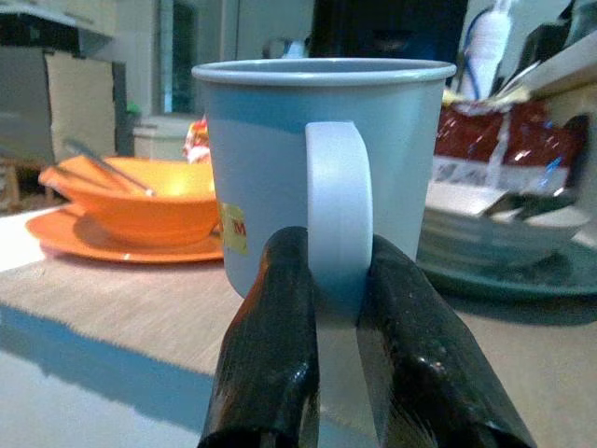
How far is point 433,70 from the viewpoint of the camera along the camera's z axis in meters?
0.109

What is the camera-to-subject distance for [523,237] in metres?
0.261

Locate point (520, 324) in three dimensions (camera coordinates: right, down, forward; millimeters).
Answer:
(152, 71, 255)

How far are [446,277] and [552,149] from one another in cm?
28.2

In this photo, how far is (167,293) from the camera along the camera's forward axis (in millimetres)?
253

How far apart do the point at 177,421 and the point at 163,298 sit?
0.080m

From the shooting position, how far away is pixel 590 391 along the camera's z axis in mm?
193

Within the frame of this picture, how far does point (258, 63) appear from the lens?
0.167 m

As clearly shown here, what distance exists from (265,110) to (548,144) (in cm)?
44.9

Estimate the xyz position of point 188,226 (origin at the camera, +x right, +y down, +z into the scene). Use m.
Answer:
(-0.087, 0.006, 0.305)

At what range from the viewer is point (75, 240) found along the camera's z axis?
12.15 inches

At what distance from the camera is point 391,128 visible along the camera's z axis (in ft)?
0.353

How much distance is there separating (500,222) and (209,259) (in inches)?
8.29

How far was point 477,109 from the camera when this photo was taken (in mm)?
467

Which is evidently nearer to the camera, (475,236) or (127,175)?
(475,236)

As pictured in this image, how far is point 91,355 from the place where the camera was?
0.712 ft

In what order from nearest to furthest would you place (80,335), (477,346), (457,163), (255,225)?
1. (477,346)
2. (255,225)
3. (80,335)
4. (457,163)

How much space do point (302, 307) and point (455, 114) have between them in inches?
19.21

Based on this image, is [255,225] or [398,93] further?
[255,225]

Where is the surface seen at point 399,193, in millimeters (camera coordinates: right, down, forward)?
(34, -8, 124)

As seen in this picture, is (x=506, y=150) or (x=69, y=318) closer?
(x=69, y=318)

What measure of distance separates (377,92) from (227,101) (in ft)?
0.142

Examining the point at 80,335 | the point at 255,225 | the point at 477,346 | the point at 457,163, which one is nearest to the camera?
the point at 477,346
